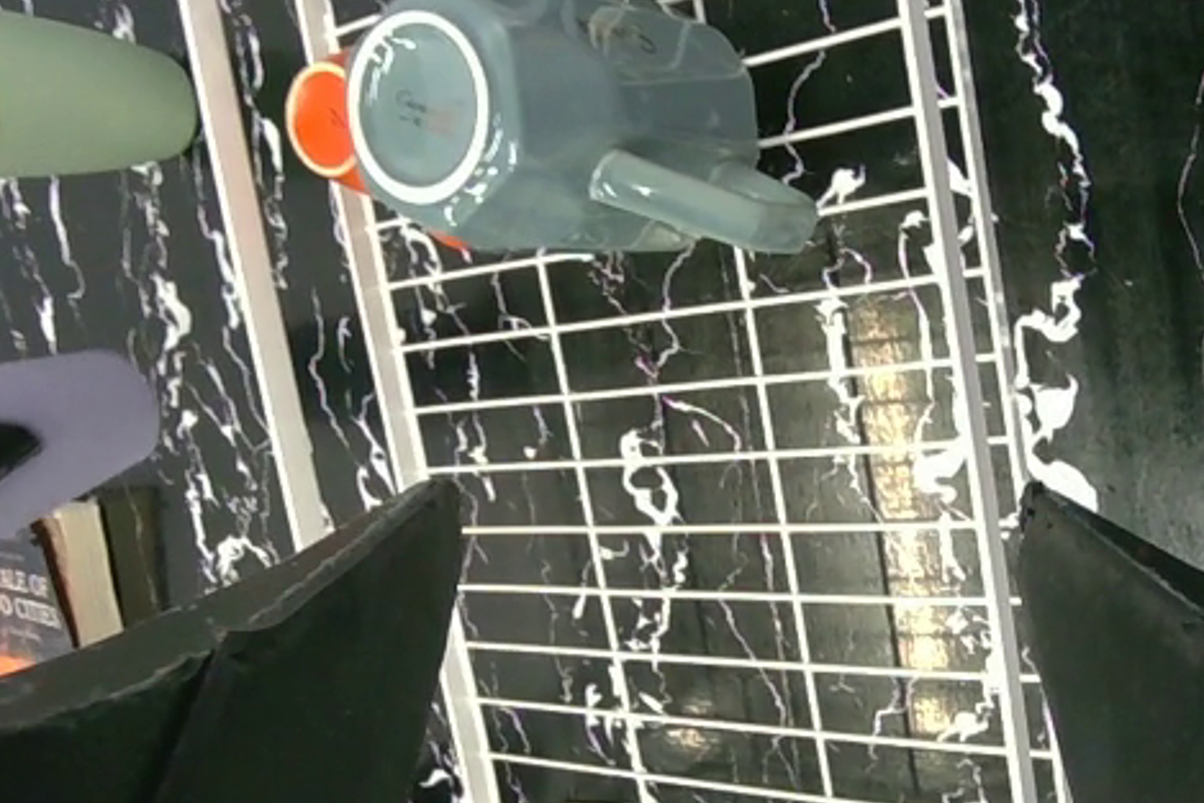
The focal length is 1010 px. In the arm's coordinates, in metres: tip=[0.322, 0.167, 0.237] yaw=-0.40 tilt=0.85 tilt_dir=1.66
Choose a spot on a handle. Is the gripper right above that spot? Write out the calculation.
Handle: at (743, 209)
Going straight down, the gripper lands at: (967, 398)
Error right in the picture ≈ -0.063 m
Error up in the picture ≈ 0.049 m
Picture right, in the arm's axes = (cos(yaw), sin(yaw)) = (cos(-0.40), sin(-0.40)) = (0.921, -0.389)
Picture up, in the arm's axes = (-sin(yaw), cos(yaw)) = (0.389, 0.921)
Move = error right * picture right + error up * picture up = -0.063 * (0.921, -0.389) + 0.049 * (0.389, 0.921) = (-0.039, 0.070) m
Goal = tip + move = (0.322, 0.167) + (-0.039, 0.070) = (0.283, 0.237) m
Length of the move = sqrt((-0.039)^2 + 0.070^2) = 0.080 m
Lined up (within 0.02 m)? 0.080 >= 0.02, so no
